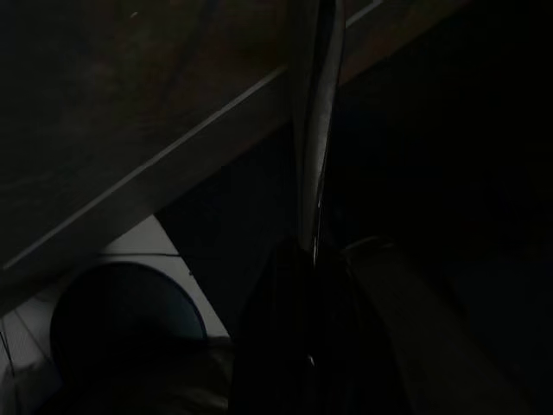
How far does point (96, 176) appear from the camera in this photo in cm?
26.9

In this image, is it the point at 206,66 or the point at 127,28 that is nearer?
the point at 127,28

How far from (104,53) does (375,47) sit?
0.386 metres

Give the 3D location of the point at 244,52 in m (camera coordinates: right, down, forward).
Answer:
(-0.021, -0.100, 0.226)

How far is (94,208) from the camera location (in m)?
0.345

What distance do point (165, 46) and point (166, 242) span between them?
558 mm

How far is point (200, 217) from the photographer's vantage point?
0.662 m

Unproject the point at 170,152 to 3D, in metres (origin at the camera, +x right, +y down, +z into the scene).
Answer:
(-0.101, -0.050, 0.327)

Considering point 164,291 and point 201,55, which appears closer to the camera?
point 201,55

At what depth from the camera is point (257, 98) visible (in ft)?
1.113

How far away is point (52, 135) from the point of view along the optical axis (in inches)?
7.01

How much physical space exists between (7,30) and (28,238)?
25.1cm

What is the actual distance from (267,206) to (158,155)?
34.6cm

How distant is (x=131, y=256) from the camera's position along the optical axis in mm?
688

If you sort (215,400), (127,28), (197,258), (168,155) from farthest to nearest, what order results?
(197,258) → (215,400) → (168,155) → (127,28)

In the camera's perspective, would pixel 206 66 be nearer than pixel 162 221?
Yes

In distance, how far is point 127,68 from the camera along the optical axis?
0.166 m

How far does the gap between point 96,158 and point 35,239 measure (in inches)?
5.65

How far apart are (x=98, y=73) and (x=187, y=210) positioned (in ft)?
1.707

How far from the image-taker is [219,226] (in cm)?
66.2

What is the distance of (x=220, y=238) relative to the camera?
66.6 cm

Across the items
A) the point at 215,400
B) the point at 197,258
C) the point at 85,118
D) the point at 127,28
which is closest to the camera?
the point at 127,28

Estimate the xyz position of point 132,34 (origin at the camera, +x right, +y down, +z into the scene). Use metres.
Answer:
(-0.061, -0.072, 0.145)
